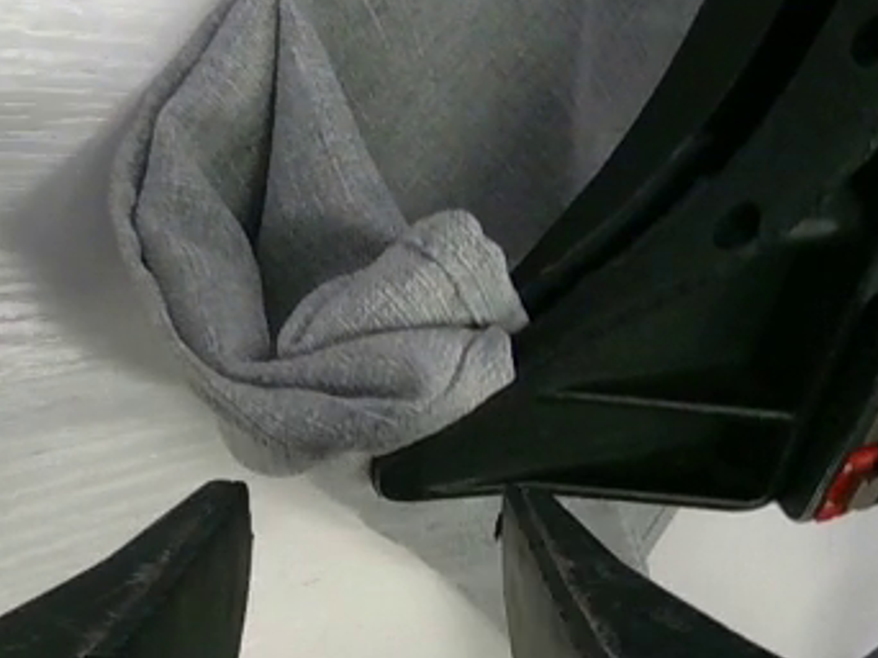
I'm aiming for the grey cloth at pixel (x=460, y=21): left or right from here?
Right
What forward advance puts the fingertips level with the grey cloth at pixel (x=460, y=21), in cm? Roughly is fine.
Around 12 cm
